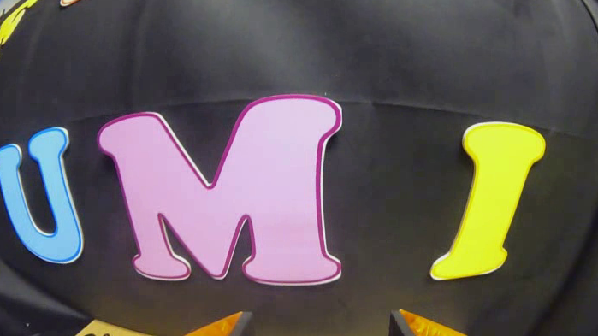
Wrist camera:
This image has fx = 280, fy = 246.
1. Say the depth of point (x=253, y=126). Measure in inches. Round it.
approximately 13 inches
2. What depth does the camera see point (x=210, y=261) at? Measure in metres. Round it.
approximately 0.38 metres
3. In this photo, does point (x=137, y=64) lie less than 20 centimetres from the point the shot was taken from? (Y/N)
N
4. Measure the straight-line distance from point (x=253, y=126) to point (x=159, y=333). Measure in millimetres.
approximately 598 millimetres
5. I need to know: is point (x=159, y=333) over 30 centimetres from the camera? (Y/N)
Y
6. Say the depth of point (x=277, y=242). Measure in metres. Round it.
approximately 0.36 metres
